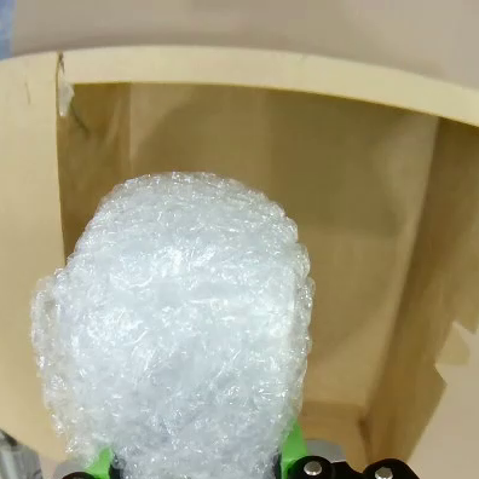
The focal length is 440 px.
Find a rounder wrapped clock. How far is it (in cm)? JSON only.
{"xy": [173, 376], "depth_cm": 11.3}
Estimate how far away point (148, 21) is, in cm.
21.5
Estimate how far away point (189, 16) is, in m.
0.210
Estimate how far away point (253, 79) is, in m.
0.140
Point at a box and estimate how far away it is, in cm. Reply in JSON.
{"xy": [373, 242], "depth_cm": 25.0}
